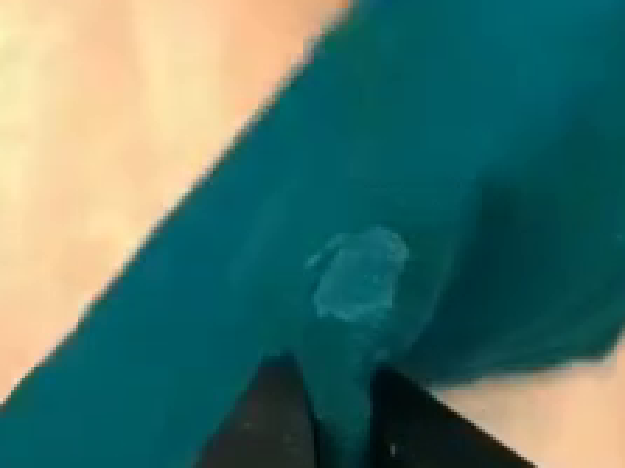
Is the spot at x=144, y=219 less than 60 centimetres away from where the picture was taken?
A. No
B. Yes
B. Yes
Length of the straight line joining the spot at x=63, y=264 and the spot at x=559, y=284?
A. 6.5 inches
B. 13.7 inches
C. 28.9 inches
A. 6.5 inches
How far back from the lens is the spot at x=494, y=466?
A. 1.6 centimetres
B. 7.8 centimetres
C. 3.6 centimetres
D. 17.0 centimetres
B. 7.8 centimetres
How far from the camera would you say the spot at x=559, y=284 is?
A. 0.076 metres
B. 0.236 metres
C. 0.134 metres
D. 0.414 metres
C. 0.134 metres
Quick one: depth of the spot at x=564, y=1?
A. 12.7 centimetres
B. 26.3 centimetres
A. 12.7 centimetres
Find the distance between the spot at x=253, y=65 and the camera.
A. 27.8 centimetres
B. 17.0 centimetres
A. 27.8 centimetres
